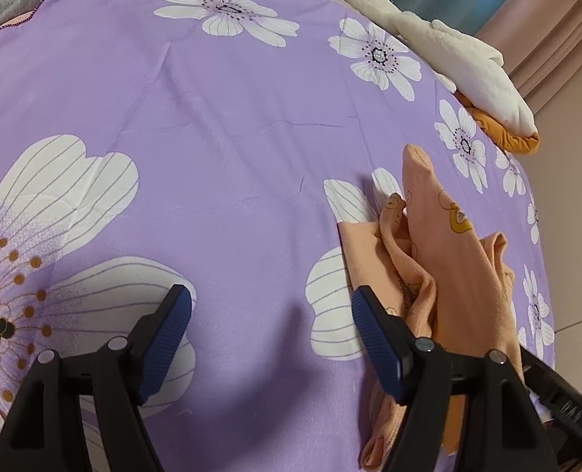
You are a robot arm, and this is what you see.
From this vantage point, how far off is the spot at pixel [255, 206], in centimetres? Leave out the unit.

17.3

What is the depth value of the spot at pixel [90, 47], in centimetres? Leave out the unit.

15.5

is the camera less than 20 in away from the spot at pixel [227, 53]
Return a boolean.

True

